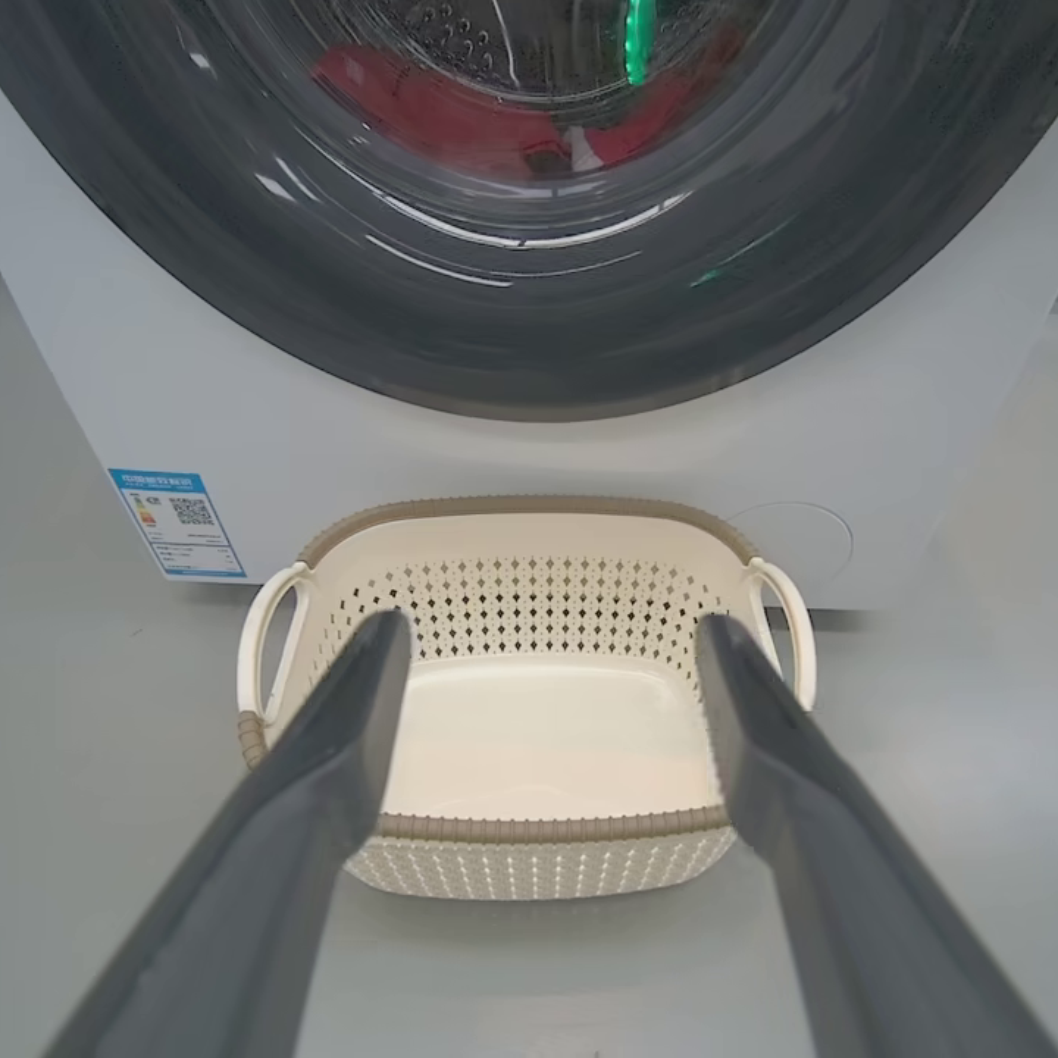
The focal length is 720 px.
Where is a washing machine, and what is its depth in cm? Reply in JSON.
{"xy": [438, 247], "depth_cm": 36.3}
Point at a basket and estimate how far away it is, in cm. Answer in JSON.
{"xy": [548, 798], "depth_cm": 47.3}
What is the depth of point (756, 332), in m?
0.356
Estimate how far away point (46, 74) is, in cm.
30.6
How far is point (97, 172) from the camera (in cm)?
33.0
